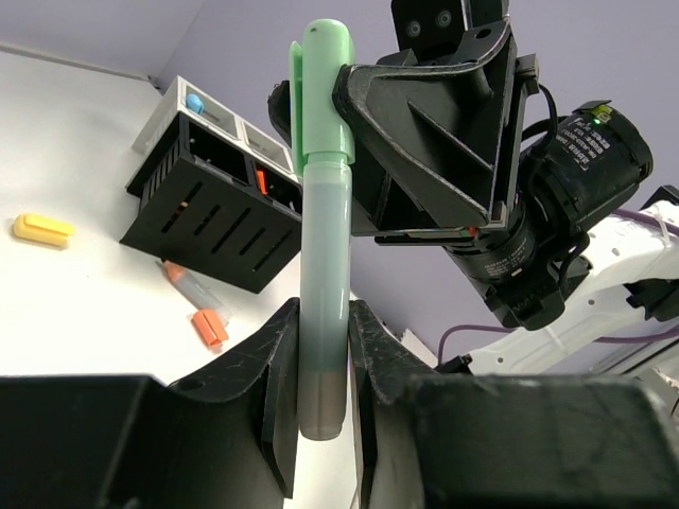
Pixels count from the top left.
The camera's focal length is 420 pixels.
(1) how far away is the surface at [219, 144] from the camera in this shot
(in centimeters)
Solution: Approx. 50.2 cm
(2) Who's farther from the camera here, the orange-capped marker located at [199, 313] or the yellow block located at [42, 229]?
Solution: The orange-capped marker
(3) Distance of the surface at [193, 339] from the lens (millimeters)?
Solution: Approx. 434 mm
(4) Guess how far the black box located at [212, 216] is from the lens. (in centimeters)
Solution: Approx. 46.4 cm
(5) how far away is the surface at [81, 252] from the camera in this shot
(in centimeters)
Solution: Approx. 40.6 cm
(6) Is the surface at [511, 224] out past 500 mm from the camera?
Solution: No
